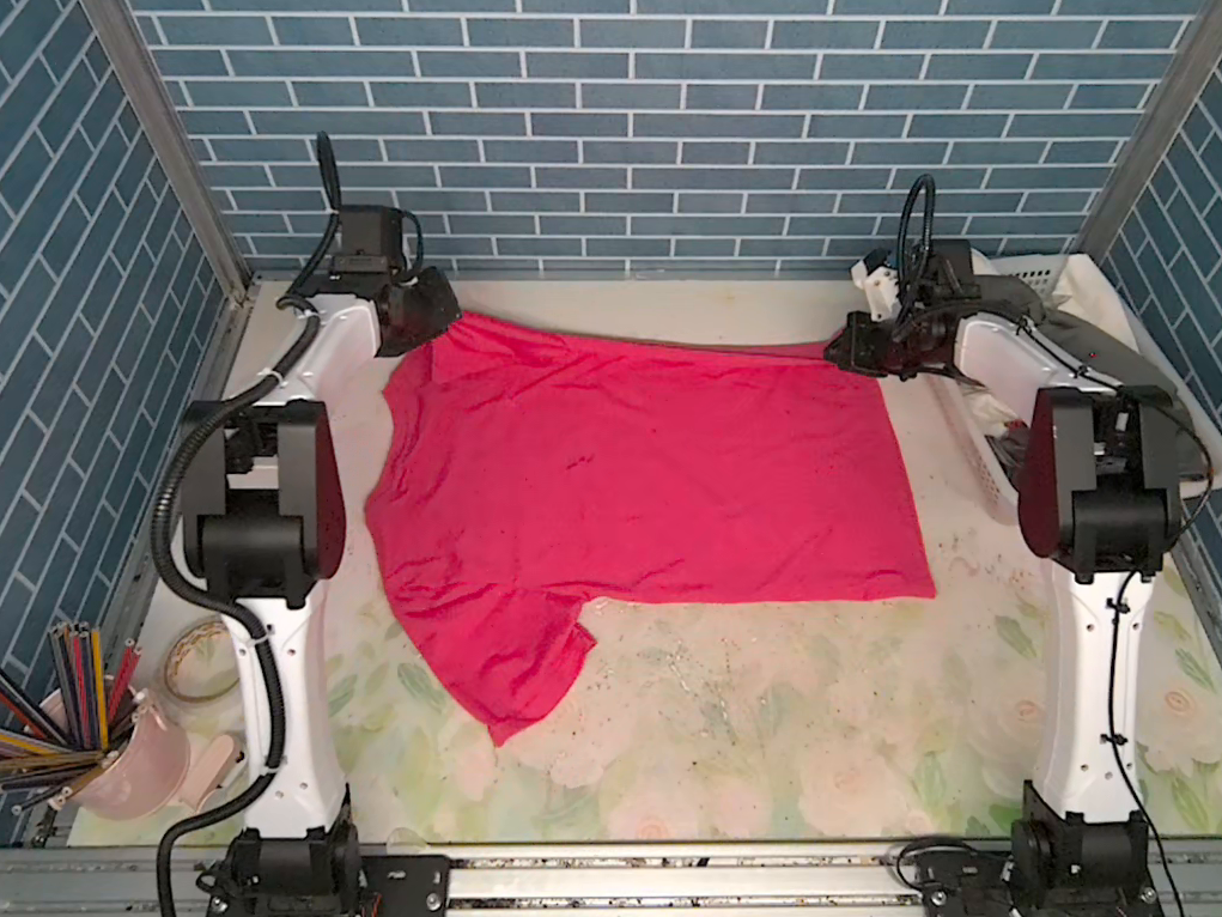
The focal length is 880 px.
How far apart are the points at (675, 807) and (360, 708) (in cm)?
31.8
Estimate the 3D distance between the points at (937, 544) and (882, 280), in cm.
30.3
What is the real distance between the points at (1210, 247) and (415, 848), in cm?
103.8
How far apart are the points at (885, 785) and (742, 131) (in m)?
0.733
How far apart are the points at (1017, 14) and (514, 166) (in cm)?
61.1
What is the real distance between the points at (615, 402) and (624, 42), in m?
0.423
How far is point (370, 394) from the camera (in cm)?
110.2
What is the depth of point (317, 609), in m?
0.632
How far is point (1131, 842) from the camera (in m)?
0.663
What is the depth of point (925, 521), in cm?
100.2
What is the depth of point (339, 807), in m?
0.667
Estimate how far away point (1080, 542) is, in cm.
63.3
